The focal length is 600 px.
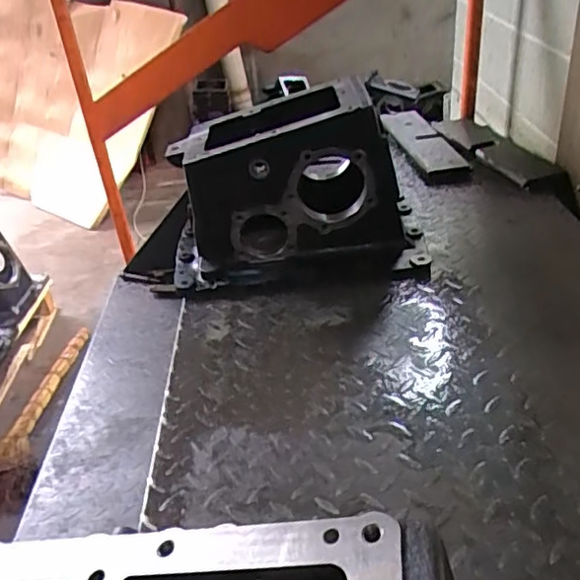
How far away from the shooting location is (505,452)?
592 millimetres

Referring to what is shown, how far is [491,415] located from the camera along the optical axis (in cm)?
63.3

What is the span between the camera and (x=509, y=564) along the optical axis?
501 mm

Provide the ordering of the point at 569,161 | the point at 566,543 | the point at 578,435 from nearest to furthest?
the point at 566,543 → the point at 578,435 → the point at 569,161

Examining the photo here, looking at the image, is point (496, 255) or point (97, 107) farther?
point (97, 107)

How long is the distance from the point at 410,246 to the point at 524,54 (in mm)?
521

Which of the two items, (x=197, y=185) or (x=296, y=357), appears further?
(x=197, y=185)

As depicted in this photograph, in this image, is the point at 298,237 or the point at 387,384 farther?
the point at 298,237

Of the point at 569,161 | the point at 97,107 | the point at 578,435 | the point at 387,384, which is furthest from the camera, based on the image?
the point at 97,107

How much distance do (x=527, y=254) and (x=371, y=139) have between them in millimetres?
290

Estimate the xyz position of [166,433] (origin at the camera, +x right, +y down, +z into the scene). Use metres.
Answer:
(-0.136, 0.158, 0.663)

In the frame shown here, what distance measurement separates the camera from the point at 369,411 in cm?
66.2

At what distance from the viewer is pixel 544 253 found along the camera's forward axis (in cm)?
87.3

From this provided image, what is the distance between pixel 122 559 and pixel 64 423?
0.844 meters

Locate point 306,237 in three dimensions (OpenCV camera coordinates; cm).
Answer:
(2.4, -7.7, 87.4)

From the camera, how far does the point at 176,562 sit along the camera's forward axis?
0.304 m

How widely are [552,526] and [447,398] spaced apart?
0.560 feet

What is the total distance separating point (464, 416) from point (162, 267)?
0.921 meters

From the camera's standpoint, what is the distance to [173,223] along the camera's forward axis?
1.327 meters

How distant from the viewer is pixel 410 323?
76.6 centimetres

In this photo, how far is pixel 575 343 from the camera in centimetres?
72.1

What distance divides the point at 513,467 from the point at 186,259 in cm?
57.1

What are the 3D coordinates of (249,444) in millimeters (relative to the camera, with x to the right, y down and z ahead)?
(-43, 162, 634)
